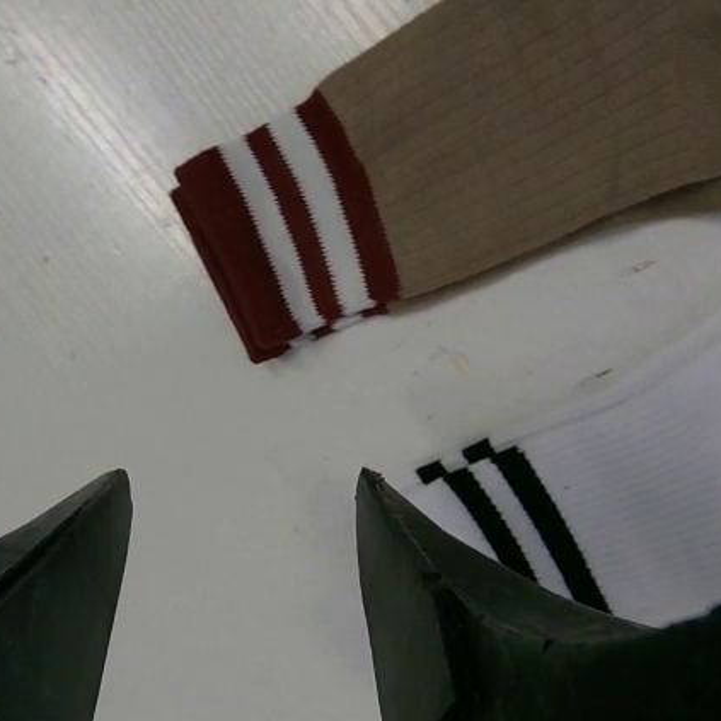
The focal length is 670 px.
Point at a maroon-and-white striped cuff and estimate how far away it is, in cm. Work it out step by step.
Location: (275, 203)
Endpoints: (244, 136), (338, 327)
Size in the image = sqrt((338 - 244)**2 + (327 - 136)**2) = 213 px
True size ~ 7.2 cm
Distance from the camera = focal length * true size / size in the image = 670 * 7.2 / 213 = 22.6 cm
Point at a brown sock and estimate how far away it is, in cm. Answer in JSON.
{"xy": [498, 126], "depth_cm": 20.4}
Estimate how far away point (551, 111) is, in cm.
19.8
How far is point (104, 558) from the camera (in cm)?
12.7
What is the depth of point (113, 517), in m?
0.14
